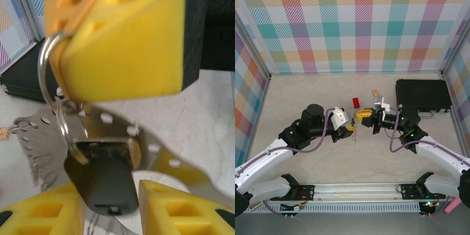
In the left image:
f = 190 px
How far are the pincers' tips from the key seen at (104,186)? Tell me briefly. Distance from the claw tips to the key seen at (104,186) is estimated at 2.4 cm.
